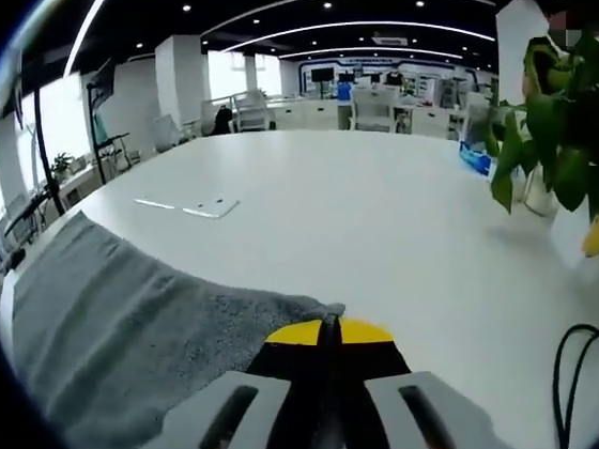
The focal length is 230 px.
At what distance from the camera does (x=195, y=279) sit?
7.90 inches

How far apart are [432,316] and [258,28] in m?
6.00

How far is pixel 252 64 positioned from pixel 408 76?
169.12 inches

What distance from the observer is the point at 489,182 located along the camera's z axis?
312mm

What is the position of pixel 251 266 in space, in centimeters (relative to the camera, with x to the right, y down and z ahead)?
(-4.7, 4.1, 21.5)

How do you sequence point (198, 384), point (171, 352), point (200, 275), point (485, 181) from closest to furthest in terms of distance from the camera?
1. point (198, 384)
2. point (171, 352)
3. point (200, 275)
4. point (485, 181)

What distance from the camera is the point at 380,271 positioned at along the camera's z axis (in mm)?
191

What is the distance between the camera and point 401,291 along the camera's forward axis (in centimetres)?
16.8

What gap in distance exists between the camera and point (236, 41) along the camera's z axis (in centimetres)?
426.3

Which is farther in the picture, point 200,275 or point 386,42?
point 386,42

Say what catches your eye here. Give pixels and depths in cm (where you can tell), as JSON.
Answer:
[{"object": "table", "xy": [377, 203], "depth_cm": 29.0}, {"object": "green plant", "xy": [580, 108]}]

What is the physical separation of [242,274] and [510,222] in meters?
0.35

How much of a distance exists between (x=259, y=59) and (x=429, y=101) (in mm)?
5037

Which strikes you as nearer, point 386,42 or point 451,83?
point 451,83

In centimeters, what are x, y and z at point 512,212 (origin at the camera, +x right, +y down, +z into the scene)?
(32.4, -1.6, 23.0)

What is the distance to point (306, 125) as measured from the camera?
2460 millimetres

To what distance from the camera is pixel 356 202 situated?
0.30 meters

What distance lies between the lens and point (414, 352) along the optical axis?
0.12 m
